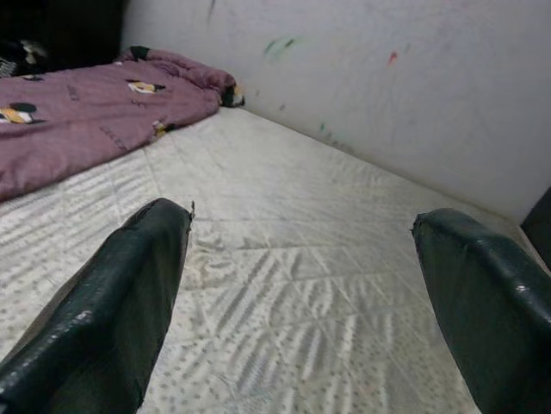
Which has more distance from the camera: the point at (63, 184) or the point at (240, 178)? It's the point at (240, 178).
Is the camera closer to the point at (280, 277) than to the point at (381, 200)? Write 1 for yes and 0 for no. 1
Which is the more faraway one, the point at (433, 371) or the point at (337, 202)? It's the point at (337, 202).
